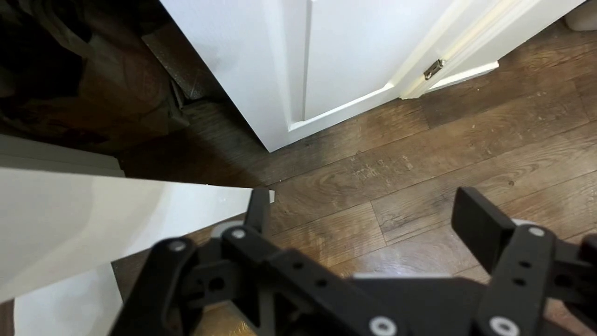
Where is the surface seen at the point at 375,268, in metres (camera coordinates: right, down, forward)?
(0.238, 0.319, 1.094)

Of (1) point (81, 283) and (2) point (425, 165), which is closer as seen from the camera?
(1) point (81, 283)

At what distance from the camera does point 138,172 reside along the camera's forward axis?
1.104 m

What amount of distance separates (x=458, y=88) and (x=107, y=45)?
1011 millimetres

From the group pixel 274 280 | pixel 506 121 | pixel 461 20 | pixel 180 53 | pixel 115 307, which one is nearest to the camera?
pixel 274 280

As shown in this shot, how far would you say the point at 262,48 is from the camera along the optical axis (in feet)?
1.192

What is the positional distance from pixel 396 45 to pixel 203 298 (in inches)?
21.24

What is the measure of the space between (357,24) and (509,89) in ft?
3.121

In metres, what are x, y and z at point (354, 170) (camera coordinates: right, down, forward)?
(0.174, 0.006, 1.113)

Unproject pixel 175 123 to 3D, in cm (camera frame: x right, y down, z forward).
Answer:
(-37.8, -13.7, 103.0)

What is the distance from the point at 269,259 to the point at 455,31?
655 mm

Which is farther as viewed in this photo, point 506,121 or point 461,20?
point 506,121

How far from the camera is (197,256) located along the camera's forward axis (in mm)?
108

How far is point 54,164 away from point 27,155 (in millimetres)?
72

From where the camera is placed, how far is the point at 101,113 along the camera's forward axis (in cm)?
71.6

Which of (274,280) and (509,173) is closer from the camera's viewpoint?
(274,280)

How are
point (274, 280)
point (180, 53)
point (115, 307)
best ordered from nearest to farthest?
1. point (274, 280)
2. point (180, 53)
3. point (115, 307)

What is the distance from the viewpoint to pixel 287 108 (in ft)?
2.154

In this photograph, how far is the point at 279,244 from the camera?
109.7 cm

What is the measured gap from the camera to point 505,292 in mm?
81

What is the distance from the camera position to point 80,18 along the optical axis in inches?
23.34

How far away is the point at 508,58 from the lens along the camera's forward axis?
113.6 centimetres

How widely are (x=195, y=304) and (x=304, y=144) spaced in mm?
1015
